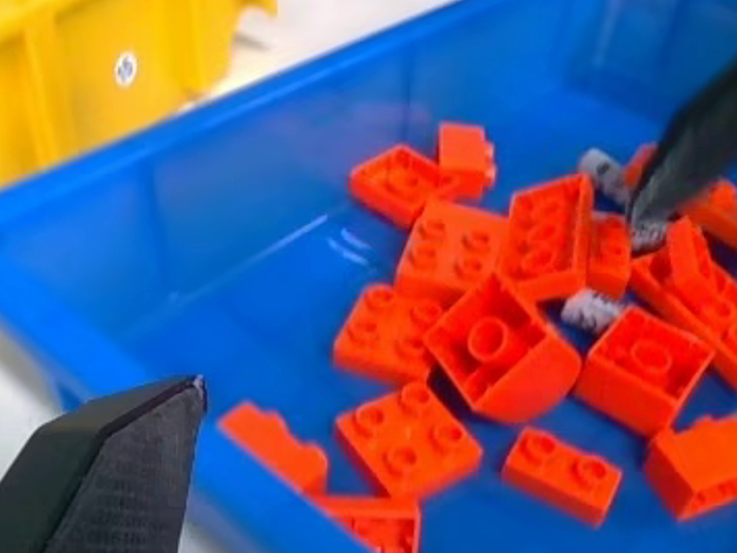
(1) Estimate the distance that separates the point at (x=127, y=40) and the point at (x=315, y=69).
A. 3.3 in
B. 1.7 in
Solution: A.
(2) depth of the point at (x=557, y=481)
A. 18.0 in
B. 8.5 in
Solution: B.
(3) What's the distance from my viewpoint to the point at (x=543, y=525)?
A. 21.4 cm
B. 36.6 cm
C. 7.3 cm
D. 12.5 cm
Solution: A.
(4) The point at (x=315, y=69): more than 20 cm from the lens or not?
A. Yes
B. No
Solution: A.
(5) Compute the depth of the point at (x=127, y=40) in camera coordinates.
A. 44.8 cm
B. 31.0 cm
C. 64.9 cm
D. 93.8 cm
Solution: B.
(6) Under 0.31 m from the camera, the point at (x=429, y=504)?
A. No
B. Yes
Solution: B.
